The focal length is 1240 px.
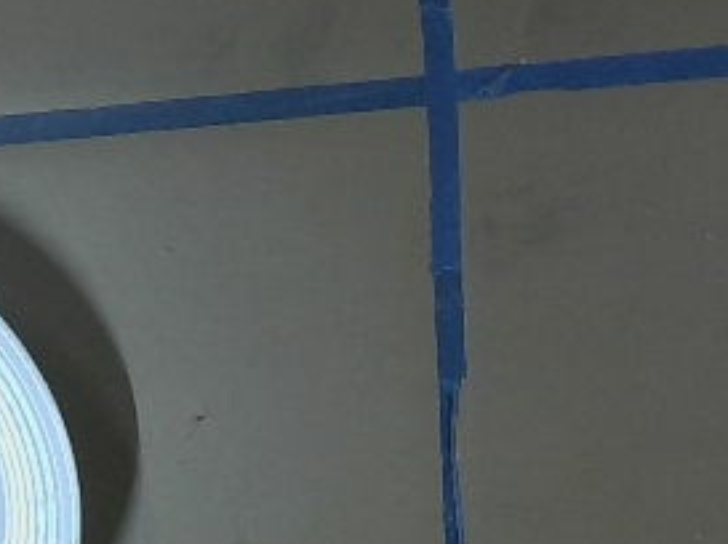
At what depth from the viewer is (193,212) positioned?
1.434 feet

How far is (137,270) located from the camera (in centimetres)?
44.1

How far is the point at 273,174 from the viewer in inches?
17.12

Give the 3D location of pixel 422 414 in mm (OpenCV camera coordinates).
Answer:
(21, 52, 452)

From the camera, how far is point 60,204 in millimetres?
436

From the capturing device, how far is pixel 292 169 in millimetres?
434

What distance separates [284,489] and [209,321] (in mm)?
70

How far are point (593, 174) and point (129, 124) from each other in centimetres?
15.9

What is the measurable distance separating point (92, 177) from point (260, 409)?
102 mm

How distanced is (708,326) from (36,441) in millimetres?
238

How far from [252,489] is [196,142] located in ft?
0.423

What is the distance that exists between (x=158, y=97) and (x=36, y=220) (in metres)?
0.062

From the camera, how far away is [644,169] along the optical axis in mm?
435

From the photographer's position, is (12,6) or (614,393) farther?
(614,393)

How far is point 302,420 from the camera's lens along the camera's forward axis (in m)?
0.452

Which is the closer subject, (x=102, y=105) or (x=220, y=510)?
(x=102, y=105)

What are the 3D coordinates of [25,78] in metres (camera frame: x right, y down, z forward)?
(-0.116, -0.066, 0.428)

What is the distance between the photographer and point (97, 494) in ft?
1.502

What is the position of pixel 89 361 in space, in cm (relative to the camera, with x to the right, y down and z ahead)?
(-10.0, 3.2, 44.8)

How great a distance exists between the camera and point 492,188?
436mm

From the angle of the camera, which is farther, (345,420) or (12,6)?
(345,420)
